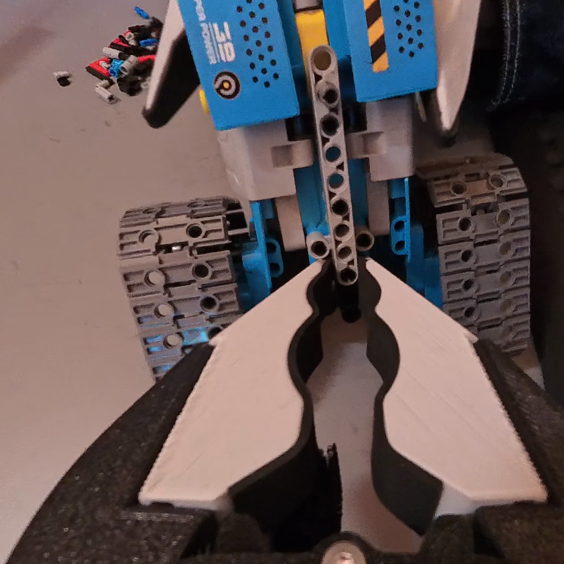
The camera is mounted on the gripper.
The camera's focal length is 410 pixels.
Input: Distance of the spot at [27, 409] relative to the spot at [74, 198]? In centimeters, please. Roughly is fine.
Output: Around 14 cm
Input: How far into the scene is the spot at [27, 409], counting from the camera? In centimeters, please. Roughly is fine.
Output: Around 22 cm
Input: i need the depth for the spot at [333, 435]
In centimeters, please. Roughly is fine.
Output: Around 19 cm
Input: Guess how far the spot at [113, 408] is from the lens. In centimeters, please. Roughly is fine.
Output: Around 21 cm
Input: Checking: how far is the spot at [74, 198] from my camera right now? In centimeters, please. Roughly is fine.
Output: Around 30 cm
